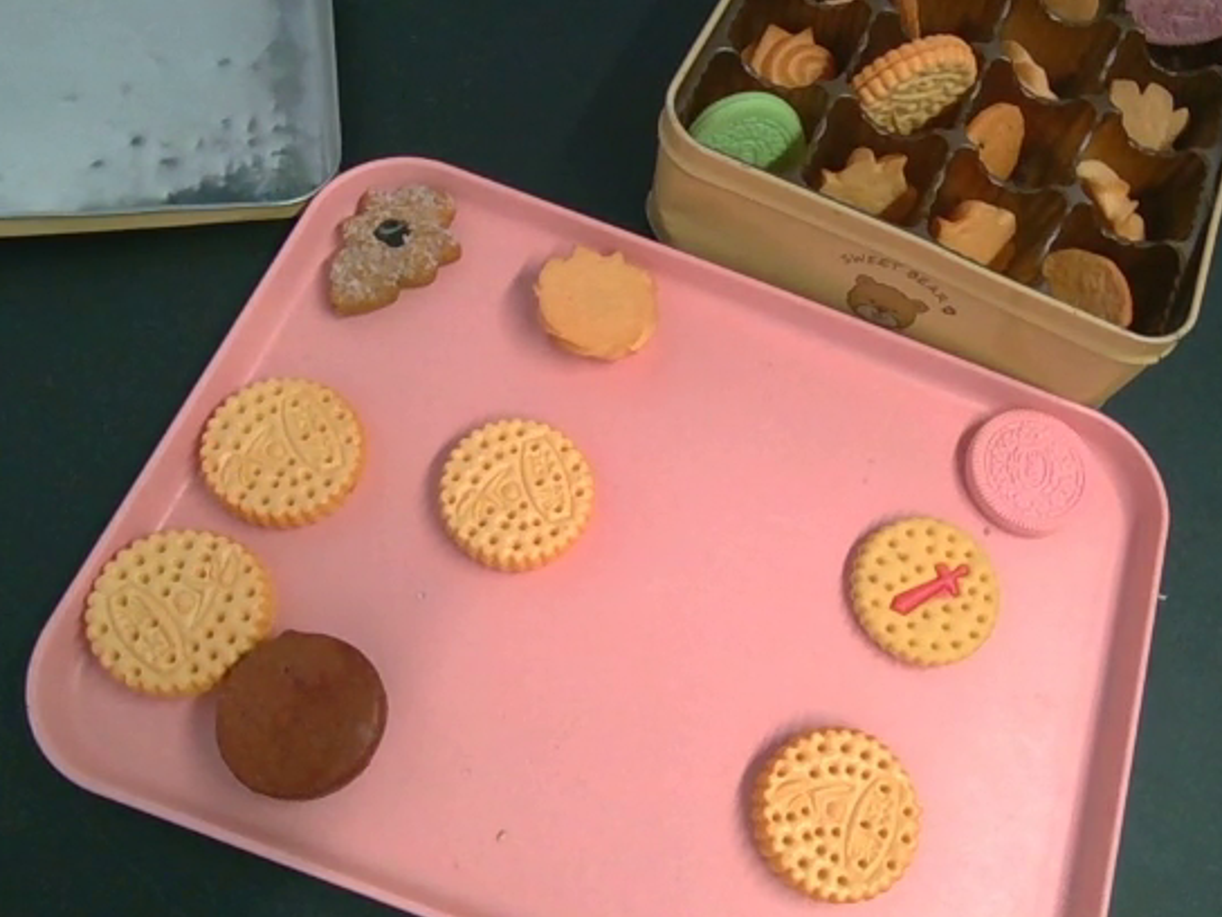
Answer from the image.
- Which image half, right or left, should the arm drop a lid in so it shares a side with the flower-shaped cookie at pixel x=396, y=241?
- Left.
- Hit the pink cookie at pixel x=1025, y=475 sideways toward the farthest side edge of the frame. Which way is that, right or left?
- Left.
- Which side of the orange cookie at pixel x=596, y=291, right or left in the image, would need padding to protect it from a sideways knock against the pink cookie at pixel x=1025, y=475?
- Right.
